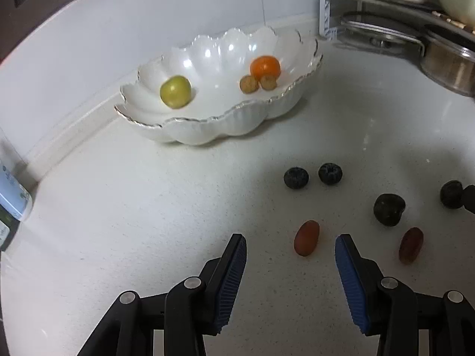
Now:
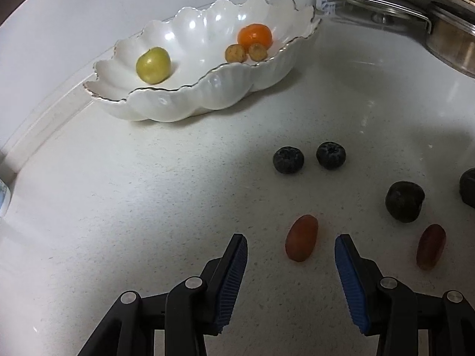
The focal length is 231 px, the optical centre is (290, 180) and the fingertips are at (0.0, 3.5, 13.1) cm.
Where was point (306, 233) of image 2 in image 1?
[310, 235]
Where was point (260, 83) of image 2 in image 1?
[272, 113]
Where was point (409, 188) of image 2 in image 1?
[393, 199]
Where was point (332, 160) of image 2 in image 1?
[331, 178]
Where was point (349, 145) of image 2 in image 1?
[345, 165]
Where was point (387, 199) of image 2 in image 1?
[375, 208]
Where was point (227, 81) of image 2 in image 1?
[247, 115]
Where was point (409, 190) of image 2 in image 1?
[393, 201]
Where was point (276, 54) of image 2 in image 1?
[287, 90]
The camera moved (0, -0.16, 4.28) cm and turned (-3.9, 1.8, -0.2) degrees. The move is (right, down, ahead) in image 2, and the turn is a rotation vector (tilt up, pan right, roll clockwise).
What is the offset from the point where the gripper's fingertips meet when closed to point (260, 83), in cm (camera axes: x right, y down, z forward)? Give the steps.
Match in image 1: (272, 113)
Lens distortion: too large to triangulate
Depth: about 18.6 cm
Right of the camera: about -2.6 cm
Down from the camera: about -8.3 cm
Offset = (right, down, depth) - fingertips = (-2.6, -8.3, 18.6) - (0.0, 3.5, 13.1) = (-2.6, -11.8, 5.5) cm
Would closing now pinch that exact spot? no
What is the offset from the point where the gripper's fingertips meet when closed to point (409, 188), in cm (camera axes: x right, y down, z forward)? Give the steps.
Match in image 1: (393, 199)
Lens distortion: too large to triangulate
Depth: about 13.9 cm
Right of the camera: about 7.9 cm
Down from the camera: about 0.5 cm
Offset = (right, down, depth) - fingertips = (7.9, 0.5, 13.9) - (0.0, 3.5, 13.1) = (7.9, -3.0, 0.8) cm
Would closing now pinch that exact spot? no
